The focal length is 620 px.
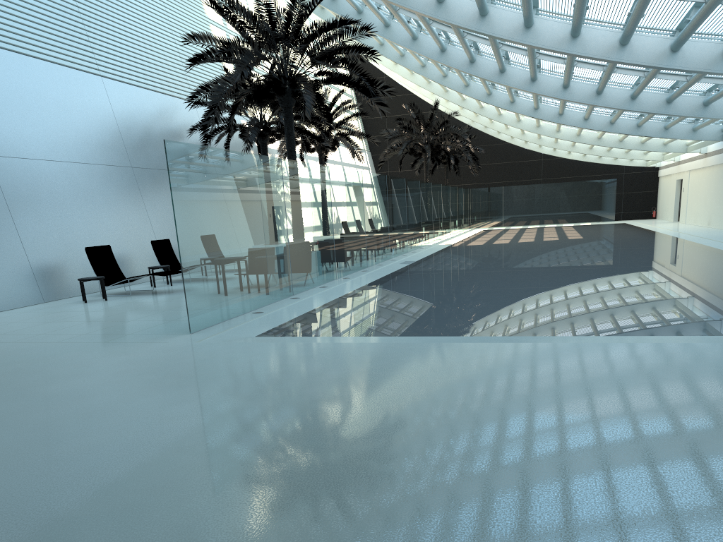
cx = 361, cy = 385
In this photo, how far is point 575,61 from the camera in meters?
15.2

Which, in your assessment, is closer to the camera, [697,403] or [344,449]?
[344,449]

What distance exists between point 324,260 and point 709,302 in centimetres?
808

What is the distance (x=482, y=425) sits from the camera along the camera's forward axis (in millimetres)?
4509

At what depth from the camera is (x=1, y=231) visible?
1324 cm

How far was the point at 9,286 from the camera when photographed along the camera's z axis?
43.2 feet

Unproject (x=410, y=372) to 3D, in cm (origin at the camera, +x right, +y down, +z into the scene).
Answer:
(49, -13, 612)

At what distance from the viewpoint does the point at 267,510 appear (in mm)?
3408

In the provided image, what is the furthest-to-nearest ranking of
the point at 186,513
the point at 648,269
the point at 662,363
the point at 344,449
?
the point at 648,269, the point at 662,363, the point at 344,449, the point at 186,513

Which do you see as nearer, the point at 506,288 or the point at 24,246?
the point at 506,288

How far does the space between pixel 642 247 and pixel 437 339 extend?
585 inches

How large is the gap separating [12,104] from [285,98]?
20.6 feet

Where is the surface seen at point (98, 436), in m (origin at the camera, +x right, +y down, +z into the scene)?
(-2.05, 0.40, 4.79)

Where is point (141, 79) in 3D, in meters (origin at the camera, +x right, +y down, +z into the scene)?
(-6.86, -9.56, 19.21)

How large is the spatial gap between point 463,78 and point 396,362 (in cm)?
1993

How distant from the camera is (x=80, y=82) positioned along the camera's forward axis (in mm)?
16520

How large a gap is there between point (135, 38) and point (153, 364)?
55.3 feet

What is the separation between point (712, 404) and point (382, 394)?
2.60 m

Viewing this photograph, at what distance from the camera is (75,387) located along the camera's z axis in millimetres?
6304

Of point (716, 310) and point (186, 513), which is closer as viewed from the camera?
point (186, 513)

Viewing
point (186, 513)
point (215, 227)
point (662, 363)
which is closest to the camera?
point (186, 513)

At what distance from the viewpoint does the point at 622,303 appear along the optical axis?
31.3 feet

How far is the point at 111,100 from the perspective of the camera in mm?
17631
